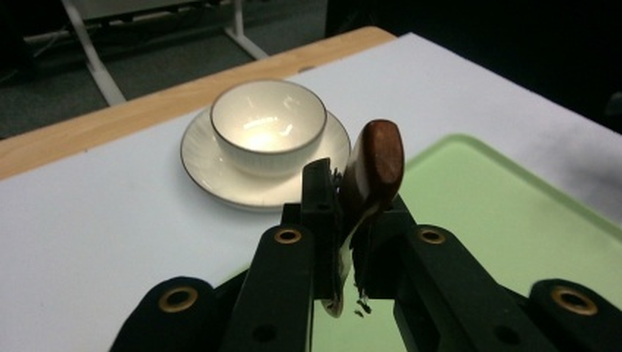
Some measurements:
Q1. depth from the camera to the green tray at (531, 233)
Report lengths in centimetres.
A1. The depth is 33.1 cm.

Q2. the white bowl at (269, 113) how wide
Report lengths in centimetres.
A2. That'd be about 10.8 cm.

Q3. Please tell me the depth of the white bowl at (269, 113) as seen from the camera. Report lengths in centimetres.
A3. The depth is 36.0 cm.

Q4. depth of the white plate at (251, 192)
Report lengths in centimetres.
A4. I'd estimate 32.9 cm.

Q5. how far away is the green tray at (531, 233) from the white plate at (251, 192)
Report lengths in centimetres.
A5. I get 29.6 cm.

